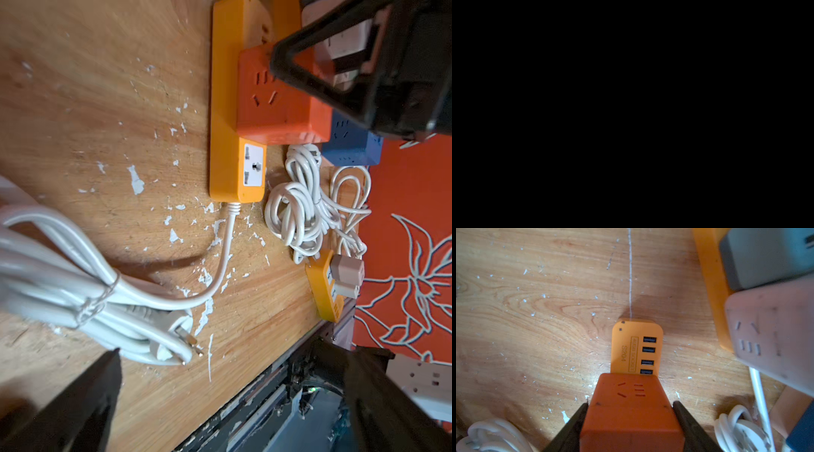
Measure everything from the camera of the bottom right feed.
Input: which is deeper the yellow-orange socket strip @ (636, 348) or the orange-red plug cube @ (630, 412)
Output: yellow-orange socket strip
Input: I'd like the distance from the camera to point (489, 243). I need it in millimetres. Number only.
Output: 147
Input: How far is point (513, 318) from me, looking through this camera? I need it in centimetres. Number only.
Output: 16.2
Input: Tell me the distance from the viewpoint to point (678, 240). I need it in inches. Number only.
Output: 5.2
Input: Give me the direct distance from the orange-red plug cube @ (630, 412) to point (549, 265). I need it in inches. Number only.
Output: 6.7
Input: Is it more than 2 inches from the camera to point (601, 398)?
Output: yes
